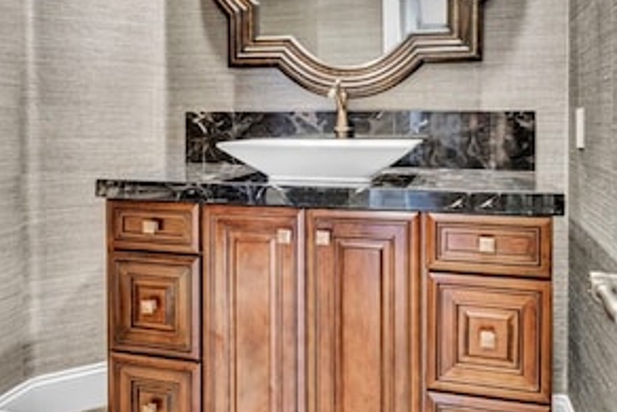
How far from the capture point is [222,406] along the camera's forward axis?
192cm

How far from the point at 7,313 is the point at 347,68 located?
1470 millimetres

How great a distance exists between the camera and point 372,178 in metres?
1.91

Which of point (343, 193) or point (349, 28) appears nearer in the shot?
point (343, 193)

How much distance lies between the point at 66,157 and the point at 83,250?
1.16ft

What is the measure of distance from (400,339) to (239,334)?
46 cm

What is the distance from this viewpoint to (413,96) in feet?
7.32

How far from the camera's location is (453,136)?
2.21 m

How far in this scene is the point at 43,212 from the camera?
7.65 ft

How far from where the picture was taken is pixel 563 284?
223 cm

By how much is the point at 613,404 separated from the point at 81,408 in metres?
1.83

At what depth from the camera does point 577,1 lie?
1887 millimetres

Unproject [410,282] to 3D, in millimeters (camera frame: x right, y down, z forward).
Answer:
(269, 193, 1722)

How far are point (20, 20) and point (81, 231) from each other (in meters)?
0.79

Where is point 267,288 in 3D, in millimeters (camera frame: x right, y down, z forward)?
(-118, 225, 1839)

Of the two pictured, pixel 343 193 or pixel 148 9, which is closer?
pixel 343 193

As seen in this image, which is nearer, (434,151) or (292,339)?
(292,339)

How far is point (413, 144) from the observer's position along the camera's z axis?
6.11ft

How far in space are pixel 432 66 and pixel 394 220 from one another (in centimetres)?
75

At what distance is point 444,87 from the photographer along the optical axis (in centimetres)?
221

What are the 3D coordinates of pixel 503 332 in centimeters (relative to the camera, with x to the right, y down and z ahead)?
(49, 31, 168)
